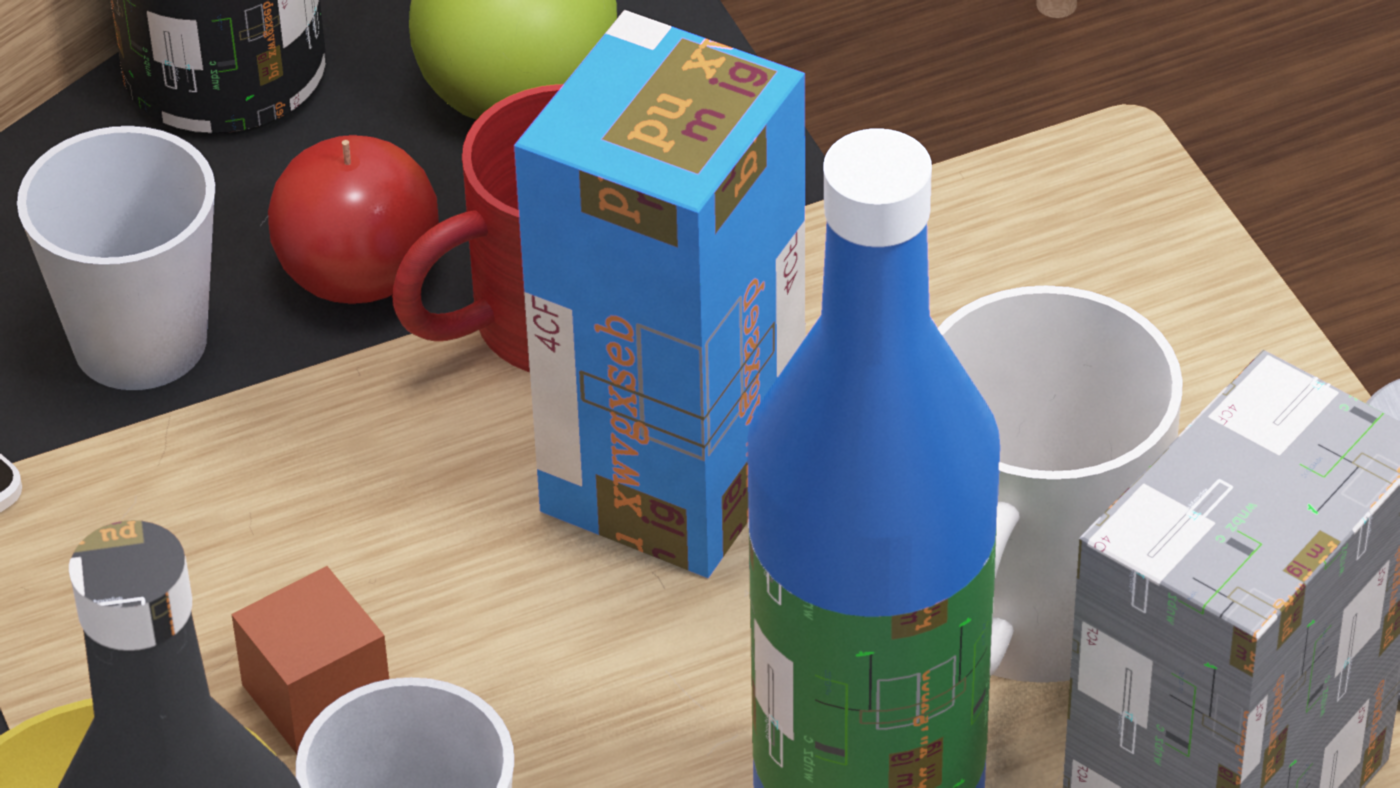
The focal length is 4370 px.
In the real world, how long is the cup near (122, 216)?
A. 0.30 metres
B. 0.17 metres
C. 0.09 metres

C. 0.09 metres

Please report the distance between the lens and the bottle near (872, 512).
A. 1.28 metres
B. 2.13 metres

A. 1.28 metres

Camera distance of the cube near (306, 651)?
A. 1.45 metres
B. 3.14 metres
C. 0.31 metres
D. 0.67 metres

A. 1.45 metres

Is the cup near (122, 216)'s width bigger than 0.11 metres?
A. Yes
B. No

B. No

